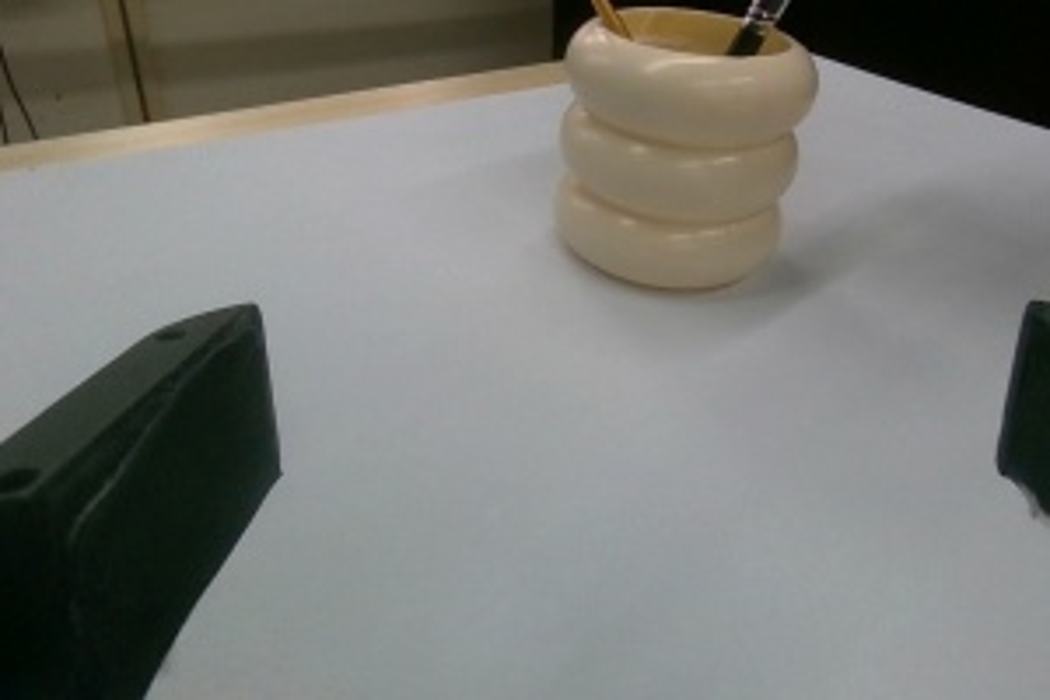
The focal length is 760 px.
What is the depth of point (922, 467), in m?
0.244
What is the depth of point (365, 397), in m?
0.252
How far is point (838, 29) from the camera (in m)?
1.229
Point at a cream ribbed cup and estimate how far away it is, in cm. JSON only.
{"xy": [680, 120], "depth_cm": 28.0}
